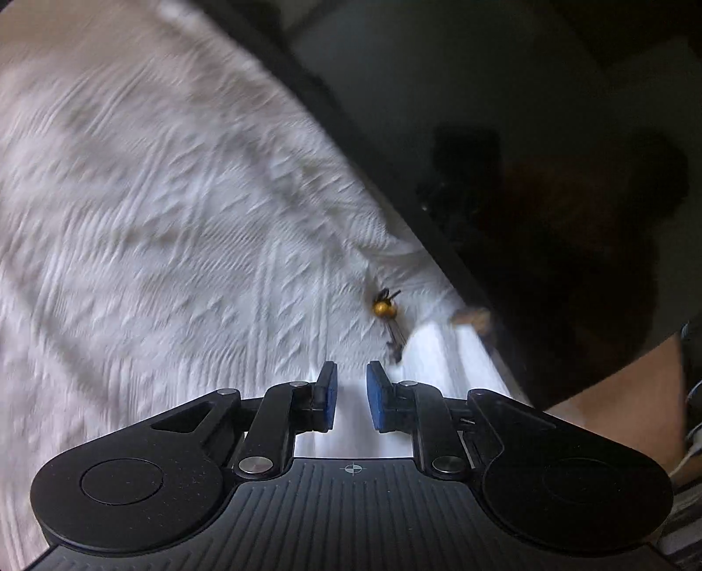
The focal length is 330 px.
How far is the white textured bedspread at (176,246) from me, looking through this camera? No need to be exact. 0.16 m.
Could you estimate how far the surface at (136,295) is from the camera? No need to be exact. 0.14 m.
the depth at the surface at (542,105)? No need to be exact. 0.18 m.
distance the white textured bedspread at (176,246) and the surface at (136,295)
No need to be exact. 0.04 m.
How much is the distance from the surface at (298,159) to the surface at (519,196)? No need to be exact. 0.18 m.
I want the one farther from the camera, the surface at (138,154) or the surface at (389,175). The surface at (389,175).
